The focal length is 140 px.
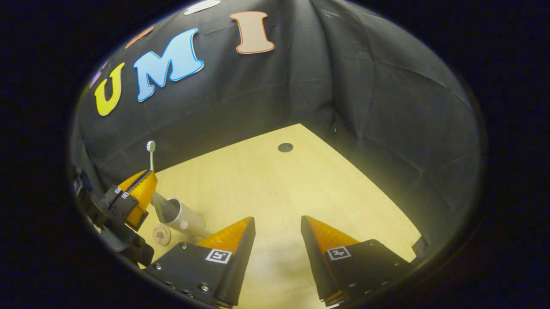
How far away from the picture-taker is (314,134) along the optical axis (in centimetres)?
53.9

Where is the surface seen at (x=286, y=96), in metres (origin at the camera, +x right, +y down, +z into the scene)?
(0.050, -0.312, 0.561)

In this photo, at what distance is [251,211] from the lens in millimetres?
310

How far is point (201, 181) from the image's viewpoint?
0.414 m

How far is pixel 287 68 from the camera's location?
1.571 feet

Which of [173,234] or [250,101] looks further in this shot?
[250,101]

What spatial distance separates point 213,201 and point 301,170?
0.277 meters

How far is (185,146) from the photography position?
0.513 meters

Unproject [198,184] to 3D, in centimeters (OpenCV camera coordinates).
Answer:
(-26.1, 10.1, 40.5)

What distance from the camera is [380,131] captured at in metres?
0.370

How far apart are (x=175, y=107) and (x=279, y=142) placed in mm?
464

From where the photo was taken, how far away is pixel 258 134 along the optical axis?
2.035 feet

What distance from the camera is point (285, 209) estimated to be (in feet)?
0.999

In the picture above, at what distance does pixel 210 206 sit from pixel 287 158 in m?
0.292

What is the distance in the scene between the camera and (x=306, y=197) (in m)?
0.324

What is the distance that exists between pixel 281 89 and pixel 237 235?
23.82 inches

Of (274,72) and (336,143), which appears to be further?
(336,143)

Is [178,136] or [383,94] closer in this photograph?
[383,94]

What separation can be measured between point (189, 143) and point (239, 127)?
0.238 metres

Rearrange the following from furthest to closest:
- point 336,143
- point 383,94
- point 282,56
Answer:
point 336,143, point 282,56, point 383,94

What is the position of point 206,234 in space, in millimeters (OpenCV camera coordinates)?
(-156, 195, 237)

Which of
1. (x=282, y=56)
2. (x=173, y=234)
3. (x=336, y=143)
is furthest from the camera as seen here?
(x=336, y=143)

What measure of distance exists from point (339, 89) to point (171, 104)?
27.83 inches
